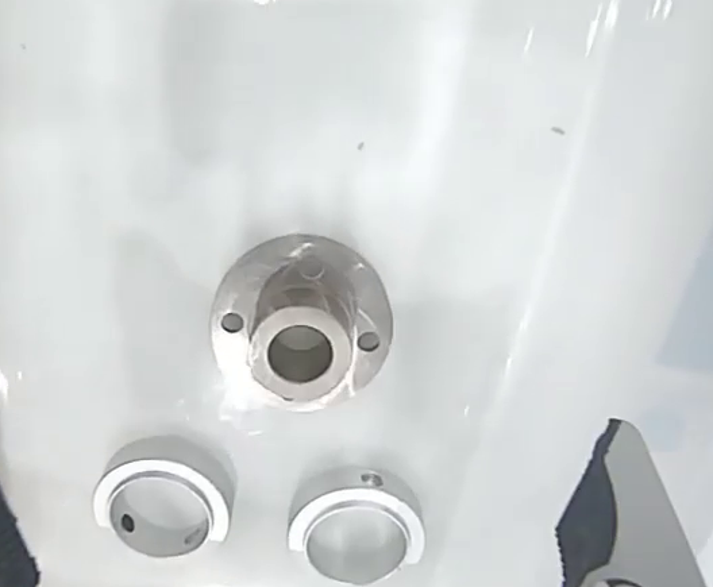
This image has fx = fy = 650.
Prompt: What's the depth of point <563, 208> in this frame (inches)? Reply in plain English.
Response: The camera is separated from point <563, 208> by 7.9 inches.

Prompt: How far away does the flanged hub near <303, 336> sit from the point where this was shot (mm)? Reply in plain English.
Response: The flanged hub near <303, 336> has a depth from the camera of 191 millimetres.

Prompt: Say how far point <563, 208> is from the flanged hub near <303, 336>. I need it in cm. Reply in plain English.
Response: The Euclidean distance from point <563, 208> to the flanged hub near <303, 336> measures 8.5 centimetres.

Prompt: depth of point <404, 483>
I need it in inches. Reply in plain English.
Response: In camera coordinates, point <404, 483> has a depth of 9.1 inches.

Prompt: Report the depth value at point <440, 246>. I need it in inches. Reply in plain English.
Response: The distance between the lens and point <440, 246> is 8.0 inches.

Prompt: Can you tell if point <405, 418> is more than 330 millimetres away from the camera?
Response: Nope.

